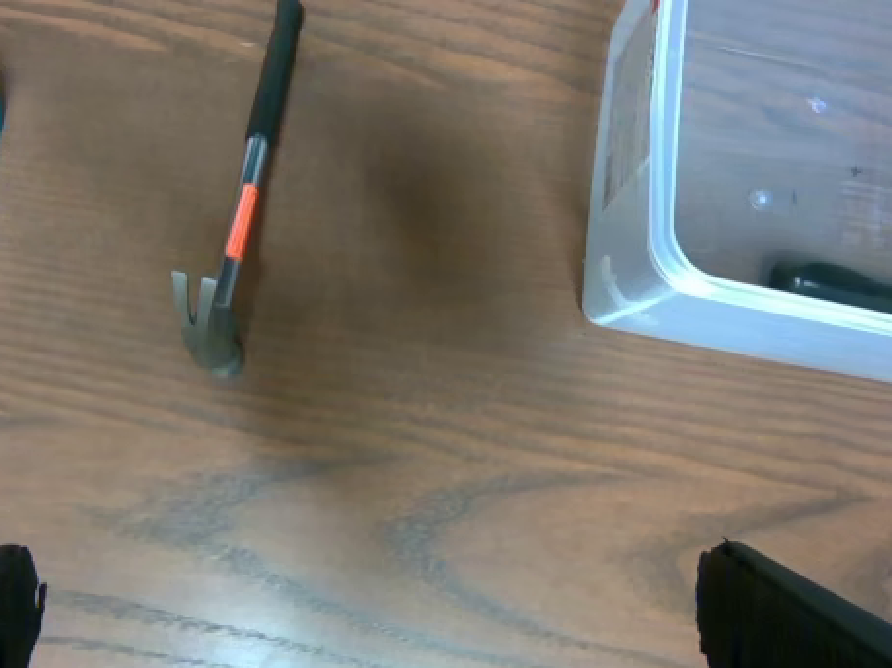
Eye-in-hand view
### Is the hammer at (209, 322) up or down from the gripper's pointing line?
down

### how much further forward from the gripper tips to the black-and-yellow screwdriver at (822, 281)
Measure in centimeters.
21.6 centimeters

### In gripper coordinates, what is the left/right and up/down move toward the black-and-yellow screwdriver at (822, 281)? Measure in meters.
0.210 meters right, then 0.030 meters down

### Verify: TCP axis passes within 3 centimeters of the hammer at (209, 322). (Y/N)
N

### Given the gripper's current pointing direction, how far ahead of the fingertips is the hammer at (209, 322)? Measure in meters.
0.166 meters

